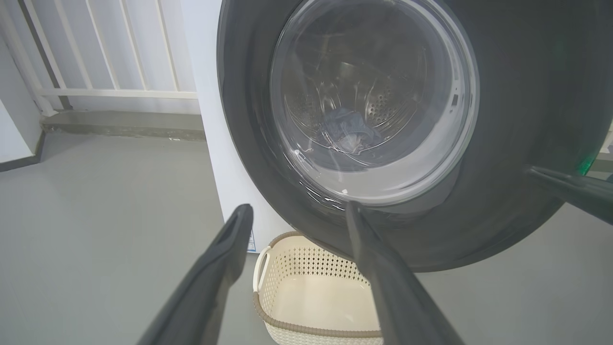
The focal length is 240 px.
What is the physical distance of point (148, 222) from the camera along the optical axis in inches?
28.36

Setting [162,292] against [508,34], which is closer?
[508,34]

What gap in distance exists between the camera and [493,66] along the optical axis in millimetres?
319

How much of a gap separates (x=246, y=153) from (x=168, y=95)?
92.9 centimetres

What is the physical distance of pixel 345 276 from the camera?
578mm

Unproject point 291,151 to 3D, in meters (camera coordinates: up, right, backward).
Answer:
(0.032, -0.029, -0.464)

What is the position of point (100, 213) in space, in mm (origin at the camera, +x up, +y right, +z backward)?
(-151, -677, -738)

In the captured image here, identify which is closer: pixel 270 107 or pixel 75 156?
pixel 270 107

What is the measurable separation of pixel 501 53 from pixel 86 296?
928 mm

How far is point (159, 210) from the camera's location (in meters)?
0.770

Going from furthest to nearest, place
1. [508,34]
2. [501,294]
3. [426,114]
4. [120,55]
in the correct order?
1. [120,55]
2. [501,294]
3. [426,114]
4. [508,34]

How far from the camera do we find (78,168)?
3.155 ft

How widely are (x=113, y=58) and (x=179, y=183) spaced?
72.5cm

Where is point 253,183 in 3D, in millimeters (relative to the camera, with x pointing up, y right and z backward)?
(-31, -105, -461)

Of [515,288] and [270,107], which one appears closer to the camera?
[270,107]

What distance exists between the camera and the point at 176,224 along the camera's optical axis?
2.383ft

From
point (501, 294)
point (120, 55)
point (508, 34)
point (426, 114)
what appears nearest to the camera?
point (508, 34)

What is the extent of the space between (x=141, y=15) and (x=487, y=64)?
1.238 m

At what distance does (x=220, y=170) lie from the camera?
0.496m

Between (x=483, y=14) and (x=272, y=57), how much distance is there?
0.994 feet

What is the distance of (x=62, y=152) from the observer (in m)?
1.078

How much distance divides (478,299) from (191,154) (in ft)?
3.808

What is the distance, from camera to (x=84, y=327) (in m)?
0.458
